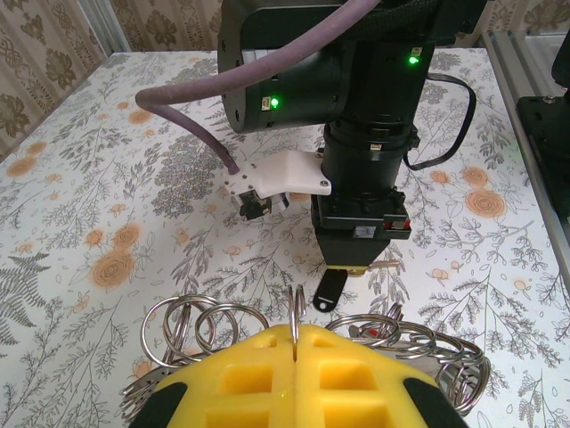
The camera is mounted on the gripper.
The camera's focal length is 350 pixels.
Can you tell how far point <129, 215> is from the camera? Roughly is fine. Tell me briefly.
The distance between the lens and point <129, 215> is 41 centimetres.

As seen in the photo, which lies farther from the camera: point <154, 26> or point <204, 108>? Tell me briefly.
Of the pair point <154, 26> and point <204, 108>, the one farther out is point <154, 26>.

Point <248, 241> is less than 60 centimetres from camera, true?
yes

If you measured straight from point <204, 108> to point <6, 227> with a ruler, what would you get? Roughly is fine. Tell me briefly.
Point <204, 108> and point <6, 227> sit about 31 centimetres from each other.

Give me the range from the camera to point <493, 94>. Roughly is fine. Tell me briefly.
Point <493, 94> lies at roughly 49 centimetres from the camera.

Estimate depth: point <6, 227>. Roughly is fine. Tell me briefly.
Point <6, 227> has a depth from the camera of 42 centimetres.

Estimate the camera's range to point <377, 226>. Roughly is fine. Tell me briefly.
Along the camera's viewing axis, point <377, 226> is 24 centimetres out.

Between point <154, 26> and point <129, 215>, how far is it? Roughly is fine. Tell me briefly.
The vector from point <129, 215> to point <154, 26> has a length of 50 centimetres.

